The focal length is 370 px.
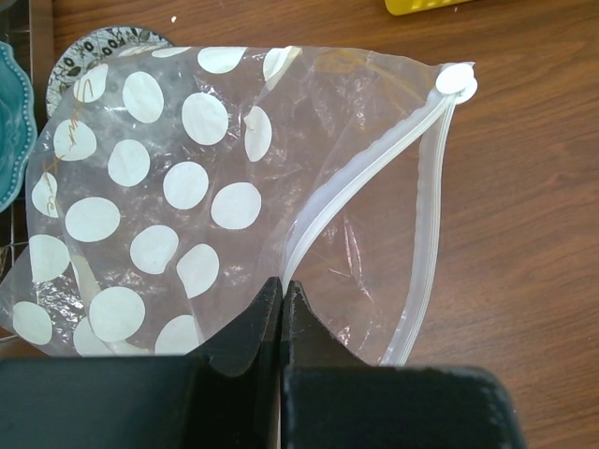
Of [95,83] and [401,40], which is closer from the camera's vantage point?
[95,83]

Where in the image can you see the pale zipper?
(360,167)

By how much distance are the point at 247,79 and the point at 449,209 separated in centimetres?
21.0

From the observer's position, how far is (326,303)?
0.30 m

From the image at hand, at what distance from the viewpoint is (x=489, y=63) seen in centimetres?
33.4

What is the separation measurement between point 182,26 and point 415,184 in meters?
0.26

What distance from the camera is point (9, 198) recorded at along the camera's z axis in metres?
0.26

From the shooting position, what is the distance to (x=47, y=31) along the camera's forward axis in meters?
0.31

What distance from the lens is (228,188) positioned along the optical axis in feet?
0.73

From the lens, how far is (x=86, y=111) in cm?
22.1

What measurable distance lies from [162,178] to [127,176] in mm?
21

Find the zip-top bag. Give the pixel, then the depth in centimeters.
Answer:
(280, 167), 22.0 centimeters

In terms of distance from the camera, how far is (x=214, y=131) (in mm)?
218

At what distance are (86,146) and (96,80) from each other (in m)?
0.04

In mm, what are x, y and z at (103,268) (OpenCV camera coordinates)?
(-122, 25, 218)

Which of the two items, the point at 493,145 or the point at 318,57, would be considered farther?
the point at 493,145

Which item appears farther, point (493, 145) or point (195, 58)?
point (493, 145)

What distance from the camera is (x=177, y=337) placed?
0.21m

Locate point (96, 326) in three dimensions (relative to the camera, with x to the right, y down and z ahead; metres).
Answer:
(-0.122, 0.058, 0.211)
